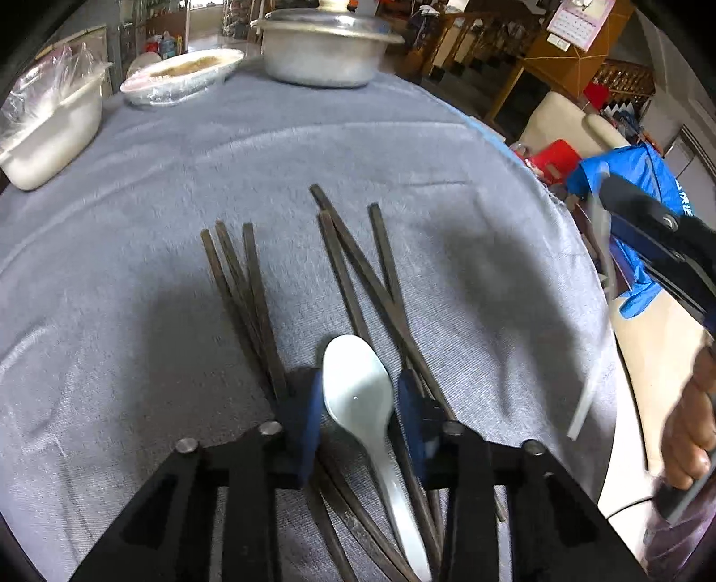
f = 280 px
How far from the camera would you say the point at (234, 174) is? about 17.1 cm
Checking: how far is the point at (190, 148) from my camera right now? about 17.5 cm
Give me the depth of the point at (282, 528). about 9.0 cm
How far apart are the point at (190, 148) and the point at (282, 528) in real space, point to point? about 27.3 cm
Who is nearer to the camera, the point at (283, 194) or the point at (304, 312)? the point at (304, 312)
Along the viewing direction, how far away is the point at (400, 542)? about 9.3 cm
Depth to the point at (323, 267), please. about 15.4 cm
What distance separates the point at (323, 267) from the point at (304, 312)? about 3.0 cm
